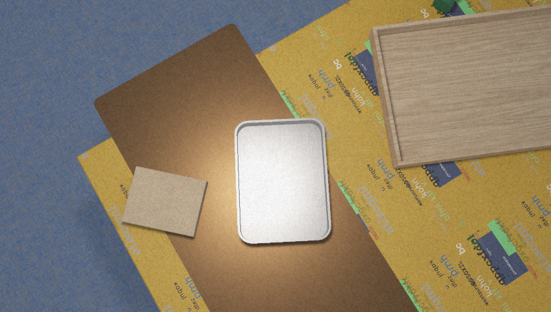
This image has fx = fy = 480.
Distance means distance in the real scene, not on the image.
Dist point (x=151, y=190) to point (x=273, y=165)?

Approx. 18.6 cm

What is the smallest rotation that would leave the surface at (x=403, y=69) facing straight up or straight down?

Approx. 0 deg

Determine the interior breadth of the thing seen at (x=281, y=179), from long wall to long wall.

Approx. 12.9 cm

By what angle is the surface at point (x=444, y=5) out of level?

Approx. 89 deg

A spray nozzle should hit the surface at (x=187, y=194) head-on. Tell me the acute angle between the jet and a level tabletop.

Approx. 90 deg

